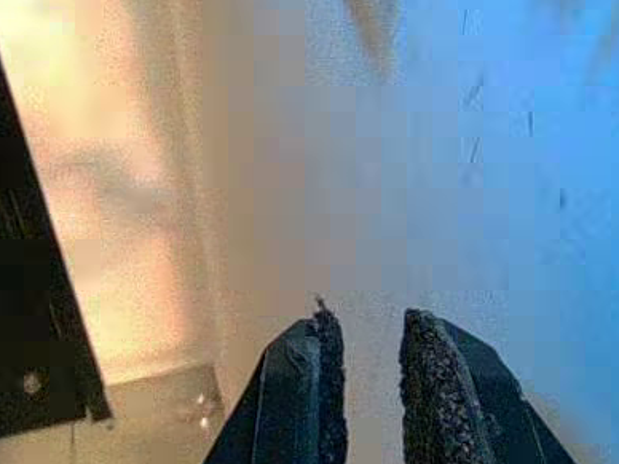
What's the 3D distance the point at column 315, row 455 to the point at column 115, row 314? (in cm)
roughly 86.4 centimeters
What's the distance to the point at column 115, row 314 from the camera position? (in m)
roughly 0.891 meters
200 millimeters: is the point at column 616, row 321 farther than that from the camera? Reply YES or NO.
NO
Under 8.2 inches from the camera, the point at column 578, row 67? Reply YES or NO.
YES
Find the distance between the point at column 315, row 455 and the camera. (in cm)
roughly 7.6 centimeters
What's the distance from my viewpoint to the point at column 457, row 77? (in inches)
roughly 5.9 inches
